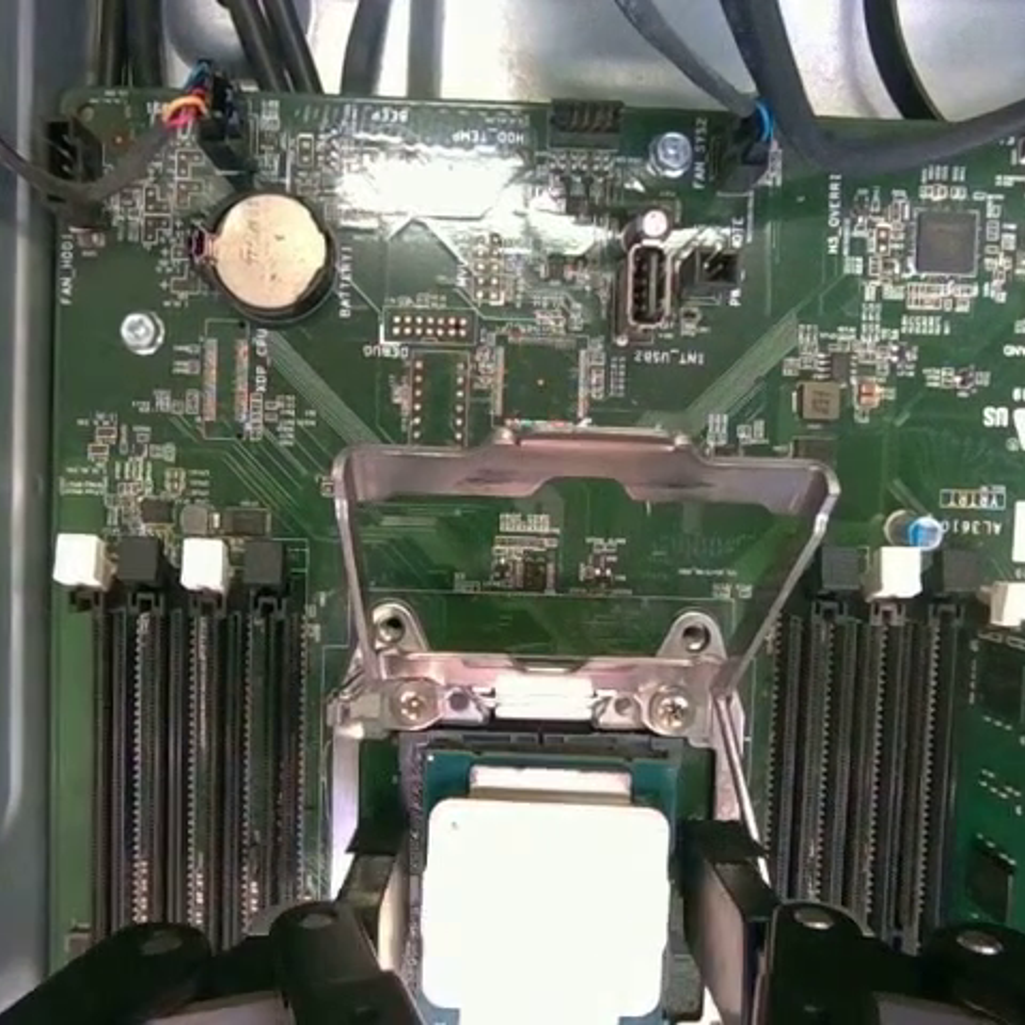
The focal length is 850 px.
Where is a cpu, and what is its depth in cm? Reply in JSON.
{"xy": [549, 908], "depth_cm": 14.3}
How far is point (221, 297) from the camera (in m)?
0.154
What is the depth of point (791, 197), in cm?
15.6
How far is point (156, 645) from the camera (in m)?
0.153
